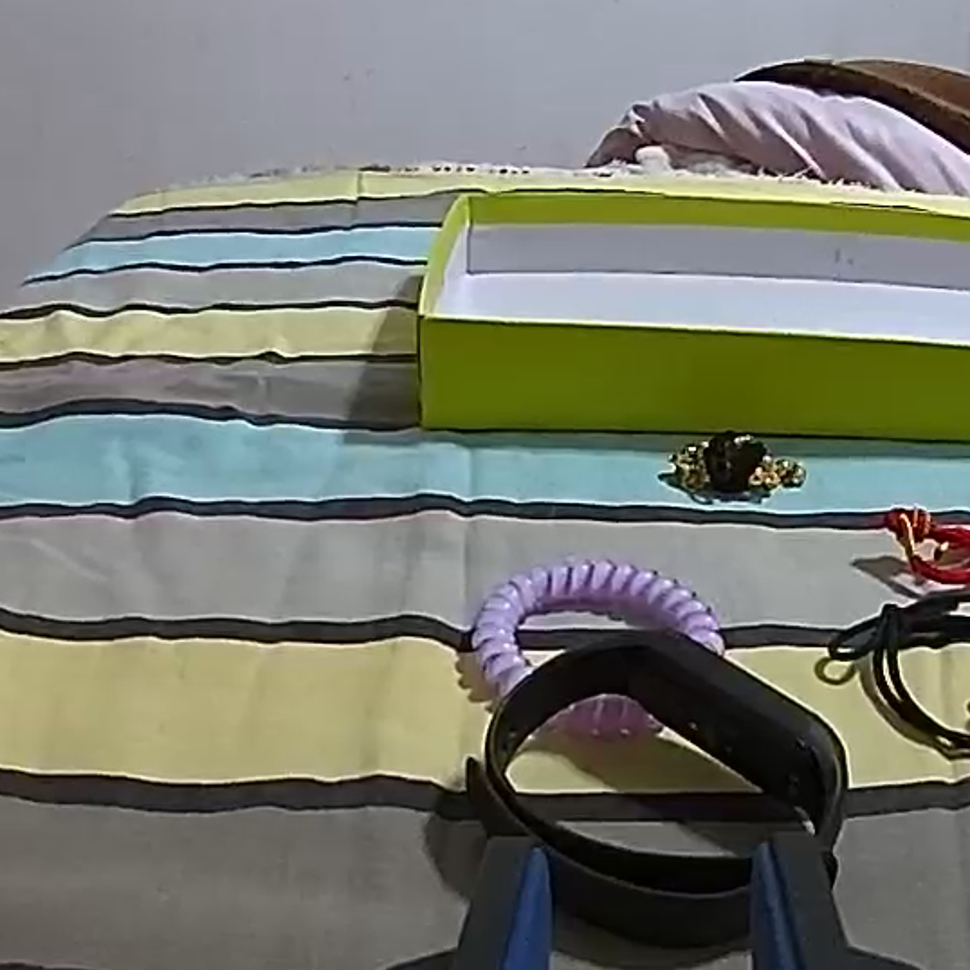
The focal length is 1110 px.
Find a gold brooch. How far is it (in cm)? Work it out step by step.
Location: (734, 467)
Edges: (669, 467), (803, 467)
Span in pixels = 803 - 669 = 134 px
True span ≈ 3.9 cm
Distance = focal length × true span / span in pixels = 1110 × 3.9 / 134 = 32.3 cm
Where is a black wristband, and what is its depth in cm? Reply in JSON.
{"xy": [662, 788], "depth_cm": 20.7}
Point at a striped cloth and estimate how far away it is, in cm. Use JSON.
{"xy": [31, 608], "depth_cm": 23.8}
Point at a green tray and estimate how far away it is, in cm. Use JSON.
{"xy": [842, 392], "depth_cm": 32.1}
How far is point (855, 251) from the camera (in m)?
0.446
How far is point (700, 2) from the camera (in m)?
1.516
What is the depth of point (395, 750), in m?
0.210
